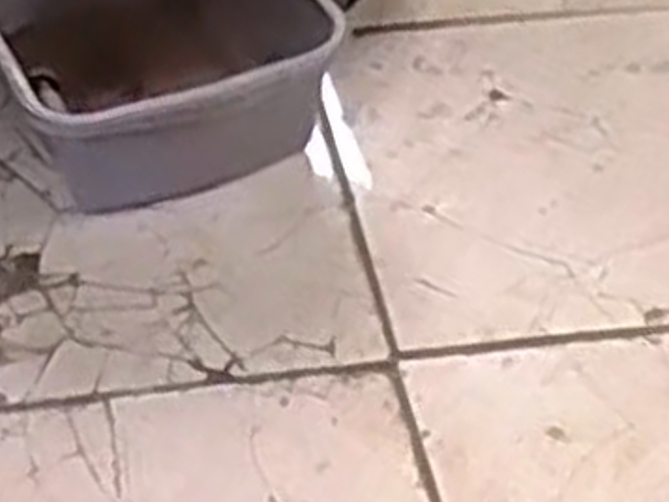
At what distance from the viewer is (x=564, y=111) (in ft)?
3.96

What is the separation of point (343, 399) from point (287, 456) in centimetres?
6.5

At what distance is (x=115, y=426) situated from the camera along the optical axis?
0.96m

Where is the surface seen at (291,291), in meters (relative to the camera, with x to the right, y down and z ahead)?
(-0.033, 0.031, 1.047)

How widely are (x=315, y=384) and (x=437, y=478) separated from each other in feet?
0.39

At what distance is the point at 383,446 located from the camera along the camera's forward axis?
0.94 meters

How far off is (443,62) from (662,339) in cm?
35.4

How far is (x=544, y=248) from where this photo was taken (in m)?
1.09

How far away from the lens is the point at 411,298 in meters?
1.04

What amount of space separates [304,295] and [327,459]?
0.506ft

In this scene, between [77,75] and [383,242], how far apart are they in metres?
0.35

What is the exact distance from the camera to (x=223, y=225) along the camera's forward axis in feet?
3.61

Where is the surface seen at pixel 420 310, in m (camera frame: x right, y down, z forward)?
(0.063, 0.044, 1.035)

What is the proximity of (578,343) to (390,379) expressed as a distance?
0.14m

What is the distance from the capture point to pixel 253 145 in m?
1.10

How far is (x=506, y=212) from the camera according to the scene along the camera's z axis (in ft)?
3.66

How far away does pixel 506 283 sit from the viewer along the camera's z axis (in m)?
1.06

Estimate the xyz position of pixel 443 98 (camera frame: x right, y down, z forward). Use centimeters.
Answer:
(9.2, -13.0, 122.2)
